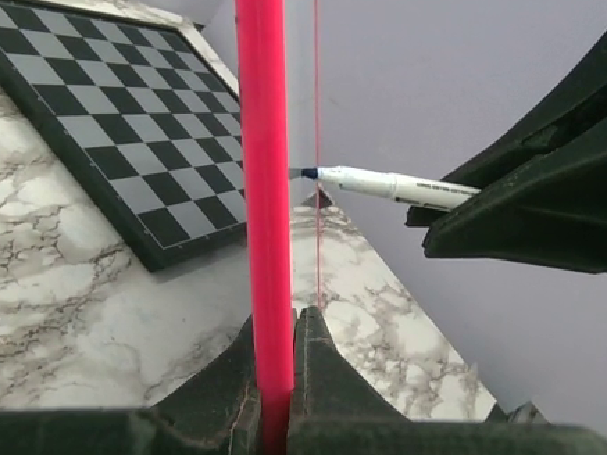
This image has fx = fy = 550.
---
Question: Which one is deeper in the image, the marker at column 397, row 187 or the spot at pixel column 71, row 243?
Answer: The spot at pixel column 71, row 243

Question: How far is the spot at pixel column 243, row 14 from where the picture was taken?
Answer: ~6 centimeters

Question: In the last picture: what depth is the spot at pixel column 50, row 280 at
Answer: ~36 centimeters

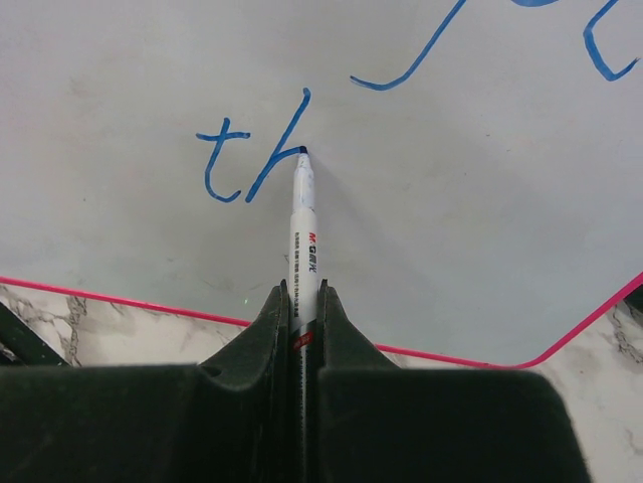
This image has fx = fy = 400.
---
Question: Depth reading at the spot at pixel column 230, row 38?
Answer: ~13 centimeters

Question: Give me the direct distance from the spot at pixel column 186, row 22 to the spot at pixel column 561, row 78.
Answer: ~13 centimeters

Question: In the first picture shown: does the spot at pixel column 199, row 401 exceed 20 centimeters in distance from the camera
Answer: No

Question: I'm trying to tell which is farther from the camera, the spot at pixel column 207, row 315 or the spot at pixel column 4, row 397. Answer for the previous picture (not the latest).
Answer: The spot at pixel column 207, row 315

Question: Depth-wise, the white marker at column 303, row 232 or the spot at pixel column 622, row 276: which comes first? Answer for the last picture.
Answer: The white marker at column 303, row 232

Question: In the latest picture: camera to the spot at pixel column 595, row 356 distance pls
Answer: ~28 centimeters

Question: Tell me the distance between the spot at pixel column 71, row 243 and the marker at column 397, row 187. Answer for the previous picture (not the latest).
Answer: ~28 centimeters

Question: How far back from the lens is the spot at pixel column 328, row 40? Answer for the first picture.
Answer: ~78 centimeters

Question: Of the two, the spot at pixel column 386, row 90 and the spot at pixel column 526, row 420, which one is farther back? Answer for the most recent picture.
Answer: The spot at pixel column 386, row 90

